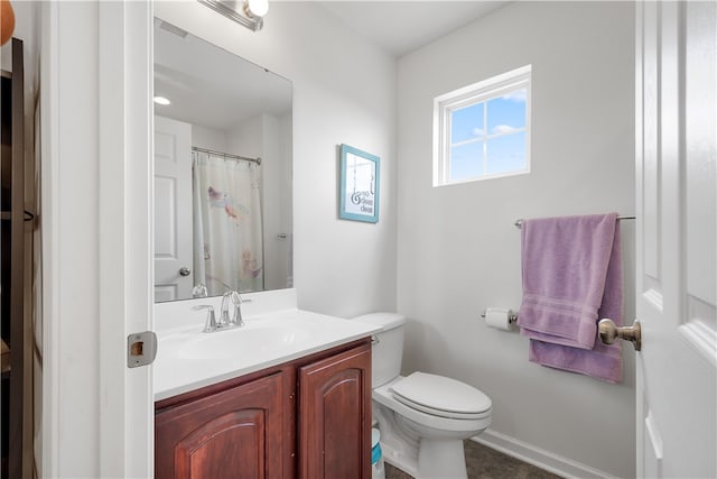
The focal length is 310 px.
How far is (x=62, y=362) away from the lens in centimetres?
46

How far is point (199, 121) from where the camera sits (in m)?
1.31

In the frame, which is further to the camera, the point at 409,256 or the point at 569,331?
the point at 409,256

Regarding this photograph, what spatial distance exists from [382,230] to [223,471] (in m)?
1.58

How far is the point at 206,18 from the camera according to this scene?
1296 millimetres

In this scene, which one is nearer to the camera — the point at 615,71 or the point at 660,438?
the point at 660,438

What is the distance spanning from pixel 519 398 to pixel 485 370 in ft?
0.69

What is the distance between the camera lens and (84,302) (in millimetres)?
470

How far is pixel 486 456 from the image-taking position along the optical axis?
1.73 metres

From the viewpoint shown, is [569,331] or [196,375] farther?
[569,331]

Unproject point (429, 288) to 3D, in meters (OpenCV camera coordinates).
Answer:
(0.47, 0.33, 2.08)

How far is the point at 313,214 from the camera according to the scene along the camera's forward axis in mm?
1702

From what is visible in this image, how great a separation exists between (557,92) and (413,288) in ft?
4.55

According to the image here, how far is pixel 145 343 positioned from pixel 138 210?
220 millimetres

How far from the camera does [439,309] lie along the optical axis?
2.03 meters

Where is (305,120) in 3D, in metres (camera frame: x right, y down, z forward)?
(-0.28, -0.63, 1.66)

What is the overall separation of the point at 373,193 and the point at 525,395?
56.9 inches

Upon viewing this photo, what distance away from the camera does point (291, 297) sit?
157cm

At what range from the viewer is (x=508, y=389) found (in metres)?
1.77

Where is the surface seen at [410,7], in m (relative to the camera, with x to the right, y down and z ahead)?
(0.29, -1.31, 1.77)

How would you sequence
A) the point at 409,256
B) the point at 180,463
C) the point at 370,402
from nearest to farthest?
1. the point at 180,463
2. the point at 370,402
3. the point at 409,256

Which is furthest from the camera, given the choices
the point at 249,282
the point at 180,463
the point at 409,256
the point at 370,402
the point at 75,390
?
the point at 409,256

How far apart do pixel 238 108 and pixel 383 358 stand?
1472 mm
